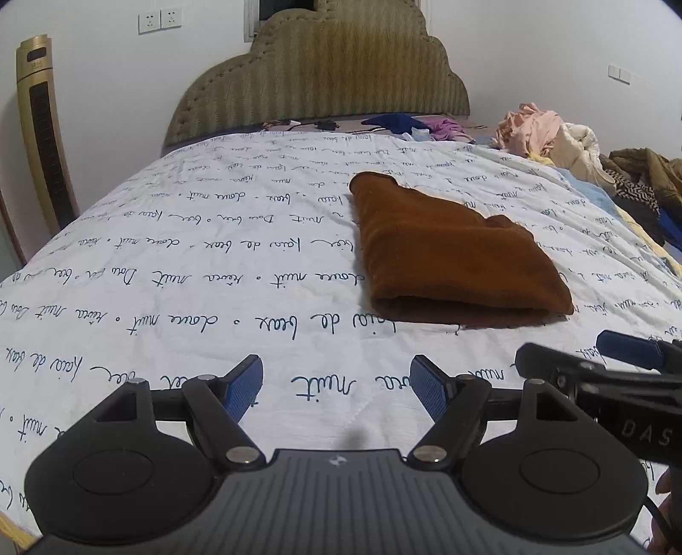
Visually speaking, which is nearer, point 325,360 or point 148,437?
point 148,437

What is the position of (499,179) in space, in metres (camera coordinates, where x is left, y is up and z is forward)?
(-0.364, 0.230, 0.619)

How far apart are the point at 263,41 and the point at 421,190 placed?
108.1 centimetres

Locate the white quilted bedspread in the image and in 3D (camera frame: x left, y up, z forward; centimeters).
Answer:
(213, 264), at (13.3, 2.0, 32.9)

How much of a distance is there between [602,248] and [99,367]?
678 millimetres

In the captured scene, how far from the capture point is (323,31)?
1134 mm

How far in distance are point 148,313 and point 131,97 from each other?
1103 millimetres

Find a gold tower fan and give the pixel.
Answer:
[43, 136]

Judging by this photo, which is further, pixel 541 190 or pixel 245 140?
pixel 245 140

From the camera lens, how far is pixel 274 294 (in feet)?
0.977

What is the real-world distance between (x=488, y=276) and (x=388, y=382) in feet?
0.481

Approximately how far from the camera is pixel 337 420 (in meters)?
0.195

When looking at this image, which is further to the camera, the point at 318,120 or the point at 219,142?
the point at 318,120

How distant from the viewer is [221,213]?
42.5cm

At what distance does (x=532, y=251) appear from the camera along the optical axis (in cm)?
29.3

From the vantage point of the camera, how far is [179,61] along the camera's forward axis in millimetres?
899

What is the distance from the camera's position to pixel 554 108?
1.580 meters

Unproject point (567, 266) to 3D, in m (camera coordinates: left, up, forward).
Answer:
(-0.321, 0.023, 0.358)

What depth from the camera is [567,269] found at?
0.340 meters
